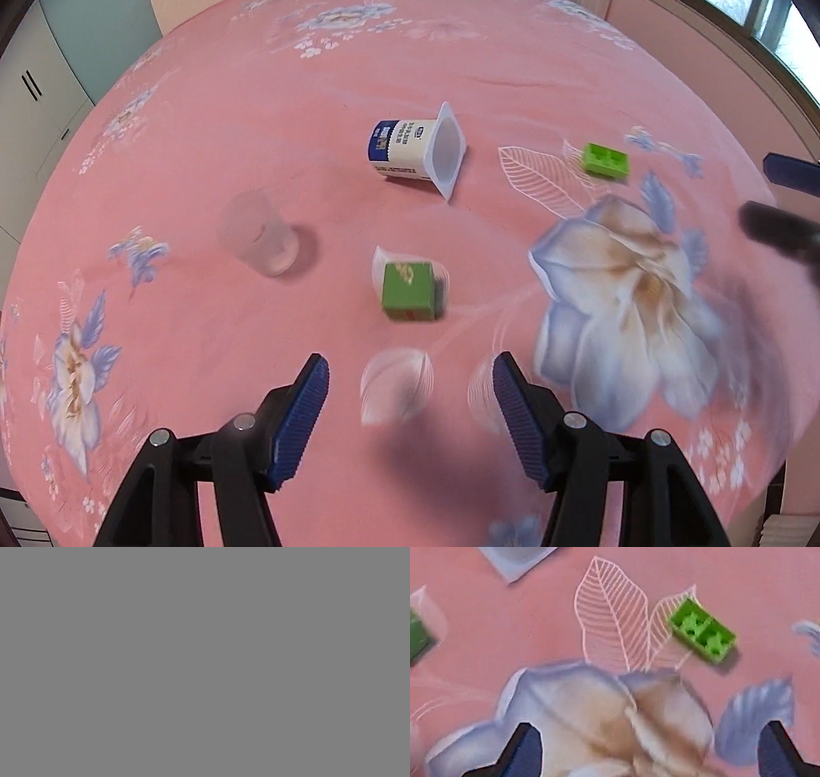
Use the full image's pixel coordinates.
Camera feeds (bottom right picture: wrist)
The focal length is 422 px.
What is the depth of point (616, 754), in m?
0.25
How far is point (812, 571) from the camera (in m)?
0.35
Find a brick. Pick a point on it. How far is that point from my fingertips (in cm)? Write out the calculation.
Where the fingertips would meet: pixel (651, 744), depth ~ 12.9 cm
Brick: pixel (702, 632), depth ~ 27.6 cm
Ahead = object depth - fingertip depth = 27.6 - 12.9 = 14.7 cm
Right of the fingertips ~ 3.5 cm
Down from the fingertips ~ -3.4 cm
Straight-line distance = sqrt(ahead**2 + right**2 + down**2) = sqrt(14.7**2 + 3.5**2 + (-3.4)**2) = 15.5 cm
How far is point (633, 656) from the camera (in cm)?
28.6
